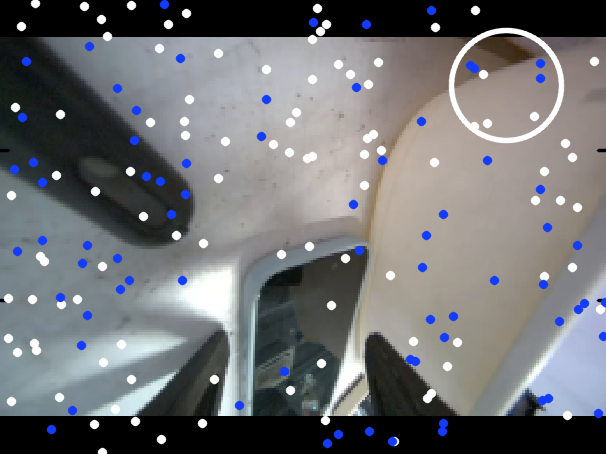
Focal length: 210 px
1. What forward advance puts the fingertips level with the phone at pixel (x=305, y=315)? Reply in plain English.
Still 17 mm.
